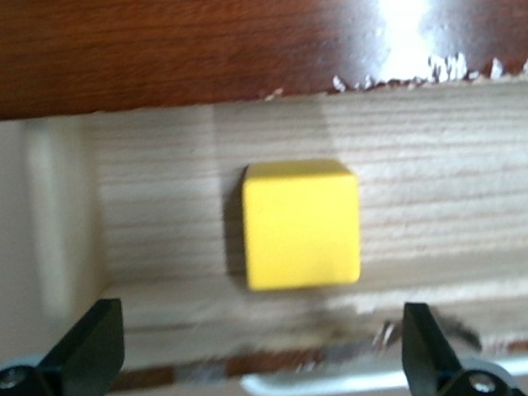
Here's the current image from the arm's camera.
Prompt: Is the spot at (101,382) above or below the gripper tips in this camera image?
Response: below

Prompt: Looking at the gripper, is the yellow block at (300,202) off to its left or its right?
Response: right

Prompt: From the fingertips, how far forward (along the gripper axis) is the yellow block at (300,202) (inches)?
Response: ~1.9 in

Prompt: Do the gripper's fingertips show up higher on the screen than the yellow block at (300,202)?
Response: no

